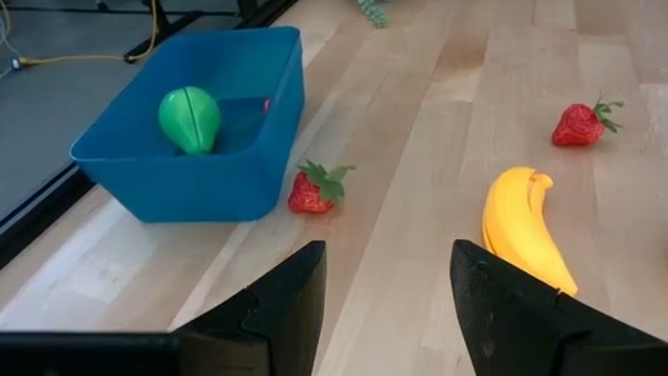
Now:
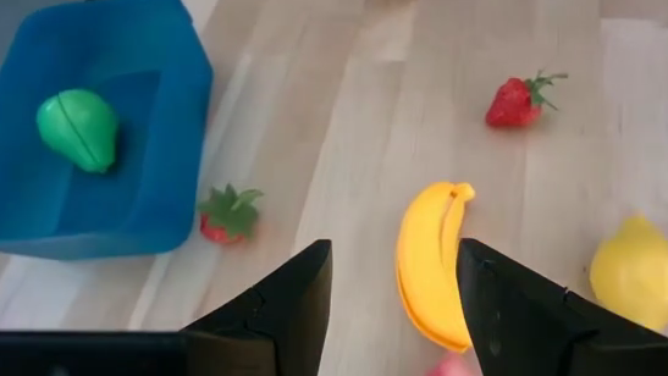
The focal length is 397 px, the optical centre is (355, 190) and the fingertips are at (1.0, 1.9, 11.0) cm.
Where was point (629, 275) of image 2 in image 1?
out of view
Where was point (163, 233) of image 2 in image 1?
[250, 201]
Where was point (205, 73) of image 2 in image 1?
[302, 96]
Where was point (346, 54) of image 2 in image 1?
[420, 96]
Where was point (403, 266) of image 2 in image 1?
[491, 227]
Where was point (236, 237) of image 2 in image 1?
[325, 204]
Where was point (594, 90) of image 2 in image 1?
[646, 126]
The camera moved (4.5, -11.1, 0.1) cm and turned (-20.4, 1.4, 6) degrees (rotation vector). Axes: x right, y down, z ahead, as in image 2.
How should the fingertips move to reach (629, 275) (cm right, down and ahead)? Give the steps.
Match in image 1: out of view, so can't triangulate
Estimated depth ~ 19.1 cm
Right of the camera ~ 13.4 cm
Down from the camera ~ 4.1 cm
From the fingertips = (right, down, depth) - fingertips = (13.4, 4.1, 19.1) - (1.0, 1.9, 11.0) = (12.4, 2.2, 8.1) cm
Between the fingers? no
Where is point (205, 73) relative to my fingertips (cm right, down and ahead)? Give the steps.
Match in image 1: (302, 96)
Lens distortion: small
Corrected for the turn = (302, 96) rotated by (20.4, -1.4, -6) degrees = (263, -67)
Disparity in y = -67 - 73 = -140 px
Pixels from centre = -67 - 190 = -257 px
Depth = (focal length * move down - pixels from centre * move ahead) / disparity = (397 * (-11.1) - (-257) * 0.1) / (-140) = (-4406.7 - (-25.7)) / (-140) = -4381 / (-140) = 31.3 cm
Right of the camera = (x - centre x) * depth / focal length = (205 - 355) * 31.3 / 397 = -11.8 cm
Down from the camera = (y - centre y) * depth / focal length = (73 - 190) * 31.3 / 397 = -9.2 cm
From the fingertips = (right, down, depth) - fingertips = (-11.8, -9.2, 31.3) - (1.0, 1.9, 11.0) = (-12.8, -11.1, 20.3) cm
Between the fingers? no
